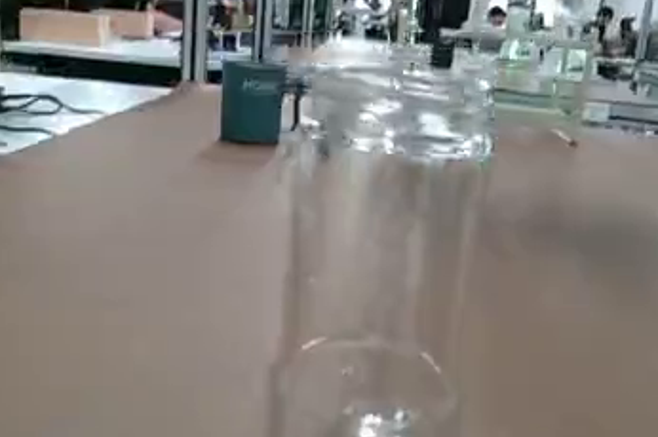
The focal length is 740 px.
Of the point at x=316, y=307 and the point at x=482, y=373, the point at x=316, y=307 is higher.
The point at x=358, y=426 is 6 cm above the table.
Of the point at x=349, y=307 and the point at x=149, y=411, the point at x=149, y=411 is lower.
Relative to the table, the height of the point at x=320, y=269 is 11 cm.
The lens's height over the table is 18 cm.
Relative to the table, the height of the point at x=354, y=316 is 9 cm.
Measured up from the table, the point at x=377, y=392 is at 7 cm.
